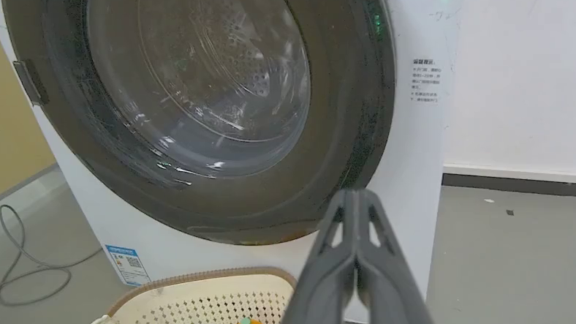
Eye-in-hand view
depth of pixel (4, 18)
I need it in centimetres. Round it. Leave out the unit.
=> 54
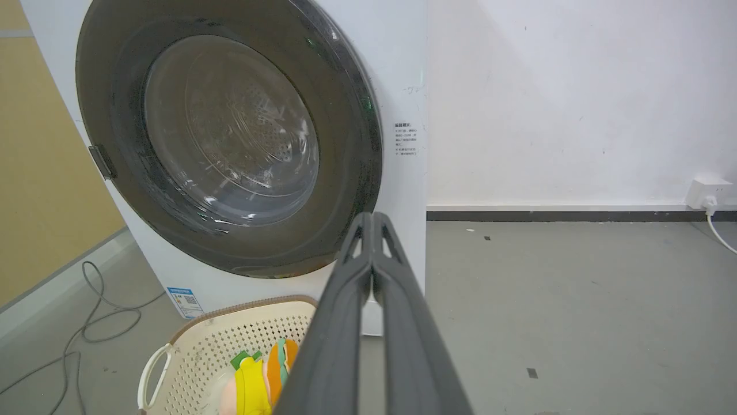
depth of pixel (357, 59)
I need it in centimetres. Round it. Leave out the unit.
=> 35
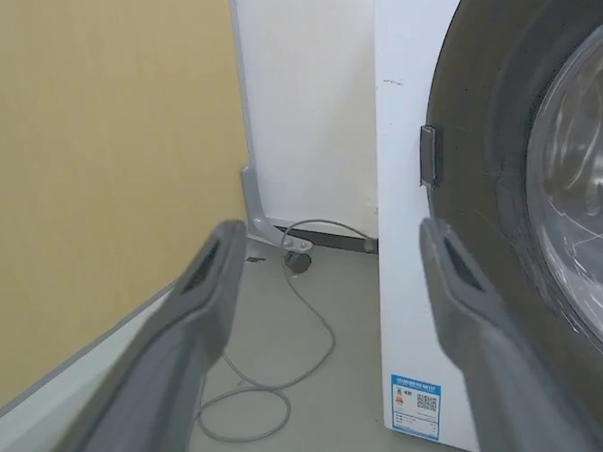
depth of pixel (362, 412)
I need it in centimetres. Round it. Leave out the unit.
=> 75
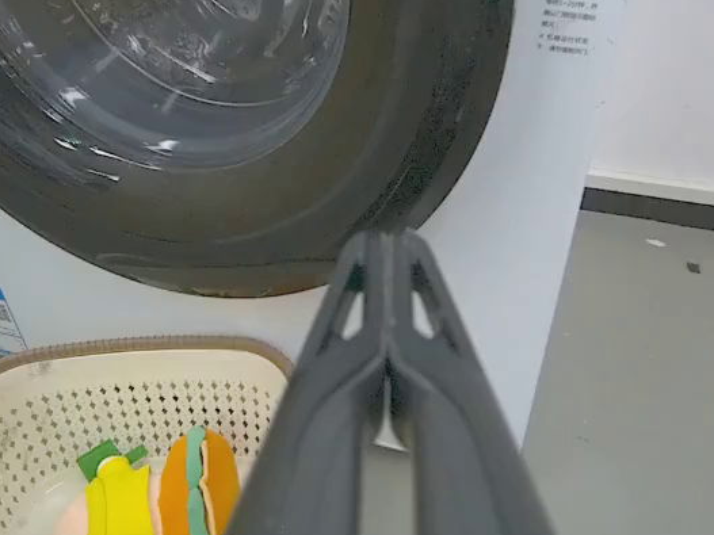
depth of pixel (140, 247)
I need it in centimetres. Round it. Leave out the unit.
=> 53
